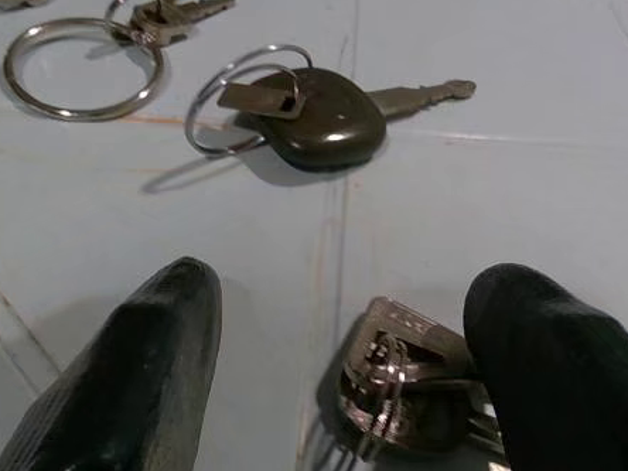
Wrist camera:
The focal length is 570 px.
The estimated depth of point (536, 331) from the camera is 85 millimetres.
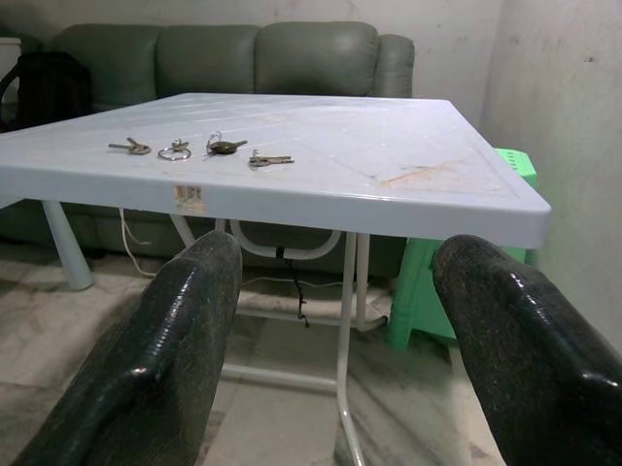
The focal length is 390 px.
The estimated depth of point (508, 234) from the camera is 376 millimetres.
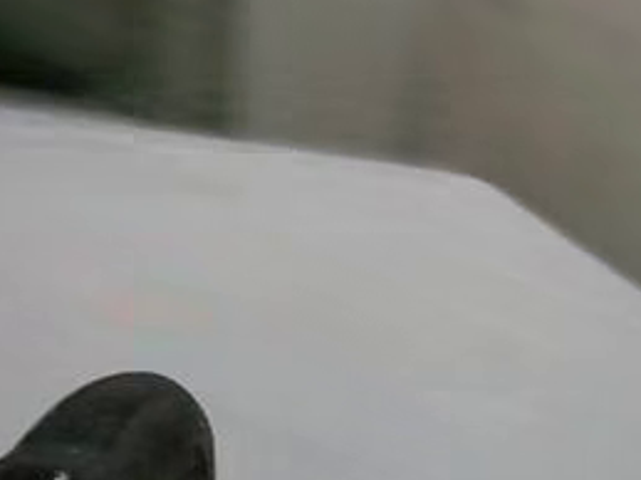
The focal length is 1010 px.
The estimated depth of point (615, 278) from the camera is 751 millimetres.
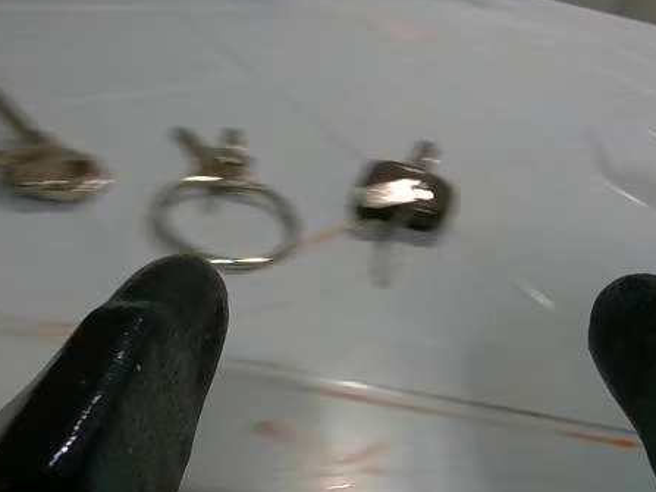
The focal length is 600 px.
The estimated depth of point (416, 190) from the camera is 200 millimetres.
